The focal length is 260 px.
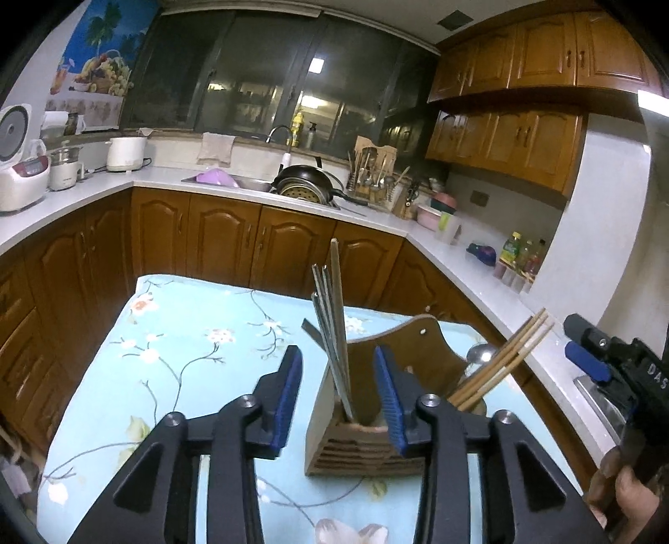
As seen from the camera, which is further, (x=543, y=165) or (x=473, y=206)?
(x=473, y=206)

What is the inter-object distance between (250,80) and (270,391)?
1955 millimetres

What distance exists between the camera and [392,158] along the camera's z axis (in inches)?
56.67

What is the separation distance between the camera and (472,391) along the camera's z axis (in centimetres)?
19.8

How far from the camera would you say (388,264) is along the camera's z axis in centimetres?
131.4

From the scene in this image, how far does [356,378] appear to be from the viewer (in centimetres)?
21.3

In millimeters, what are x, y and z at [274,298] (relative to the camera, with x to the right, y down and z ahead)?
(-123, 22, 482)

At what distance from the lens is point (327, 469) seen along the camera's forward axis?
199 mm

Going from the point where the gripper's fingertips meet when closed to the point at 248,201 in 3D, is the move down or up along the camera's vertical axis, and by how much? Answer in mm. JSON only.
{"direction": "up", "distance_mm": 411}

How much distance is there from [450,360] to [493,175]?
4.340ft

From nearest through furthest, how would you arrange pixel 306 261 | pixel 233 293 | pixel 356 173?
pixel 233 293
pixel 306 261
pixel 356 173

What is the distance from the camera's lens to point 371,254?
1271mm

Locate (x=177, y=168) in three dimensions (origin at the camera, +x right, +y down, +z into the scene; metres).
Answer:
(-1.049, -0.774, 1.313)

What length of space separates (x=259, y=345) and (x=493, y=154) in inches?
51.67

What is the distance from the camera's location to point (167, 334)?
31.5 centimetres

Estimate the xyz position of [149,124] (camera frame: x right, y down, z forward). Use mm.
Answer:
(-1386, -1187, 1216)

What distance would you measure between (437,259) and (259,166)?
1.201 meters

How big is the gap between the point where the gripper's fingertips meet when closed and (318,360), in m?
0.257

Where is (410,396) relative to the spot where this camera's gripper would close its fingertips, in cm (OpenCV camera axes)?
(2.5, 0.3, -5.0)

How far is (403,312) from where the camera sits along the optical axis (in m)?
1.159

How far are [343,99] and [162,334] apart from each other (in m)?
1.791

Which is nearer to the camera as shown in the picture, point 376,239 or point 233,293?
point 233,293

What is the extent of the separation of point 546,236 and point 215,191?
5.127 feet

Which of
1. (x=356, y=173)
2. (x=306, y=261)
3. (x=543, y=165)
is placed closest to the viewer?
(x=543, y=165)

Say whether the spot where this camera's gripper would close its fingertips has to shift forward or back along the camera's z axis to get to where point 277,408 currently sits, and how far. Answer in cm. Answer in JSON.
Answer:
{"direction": "back", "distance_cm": 6.0}

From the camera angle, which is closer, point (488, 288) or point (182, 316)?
point (182, 316)

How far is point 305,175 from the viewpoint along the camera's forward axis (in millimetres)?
1161
